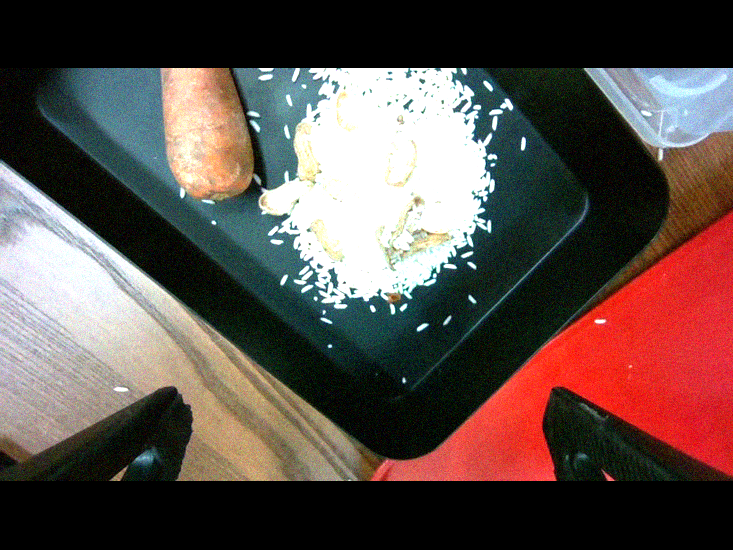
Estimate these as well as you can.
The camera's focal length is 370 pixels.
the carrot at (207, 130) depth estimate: 5.9 in
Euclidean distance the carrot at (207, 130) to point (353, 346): 5.0 in
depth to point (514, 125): 7.5 in
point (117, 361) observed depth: 8.1 in
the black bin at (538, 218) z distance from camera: 7.9 in
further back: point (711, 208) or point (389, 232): Point (711, 208)
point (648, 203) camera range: 6.7 in
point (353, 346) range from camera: 8.2 in
